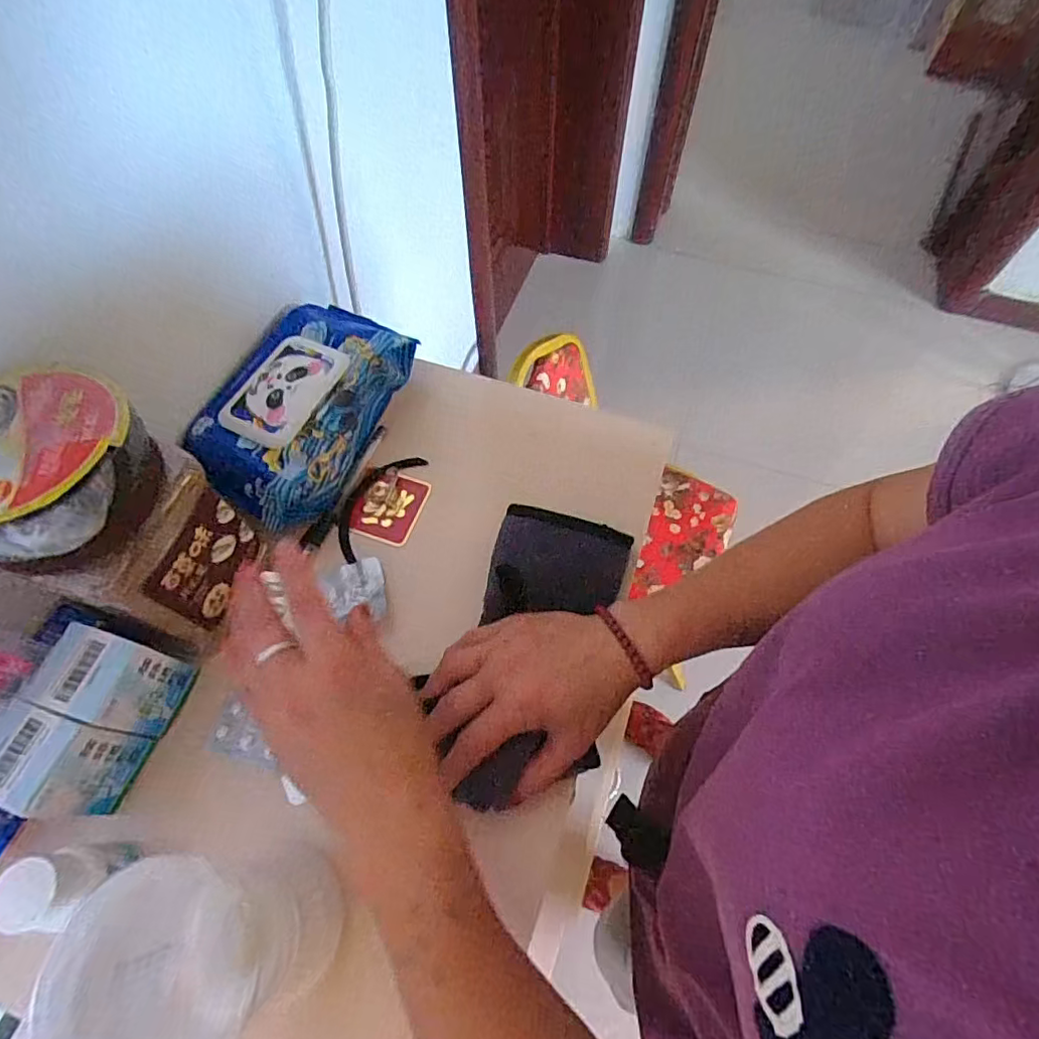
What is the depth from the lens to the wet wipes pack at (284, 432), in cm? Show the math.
Opposite edges: (353, 313), (239, 512)
True span across the line of sight ≈ 18.4 cm
Span in the image = √((353 − 239)² + (512 − 313)²) = 229 px
Focal length ≈ 570 px
Depth = focal length × true span ÷ span in the image = 570 × 18.4 ÷ 229 = 45.8 cm
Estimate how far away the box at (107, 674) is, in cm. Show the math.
Opposite edges: (44, 657), (180, 709)
True span across the line of sight ≈ 8.7 cm
Span in the image = √((180 − 44)² + (709 − 657)²) = 146 px
Depth = focal length × true span ÷ span in the image = 570 × 8.7 ÷ 146 = 34.0 cm
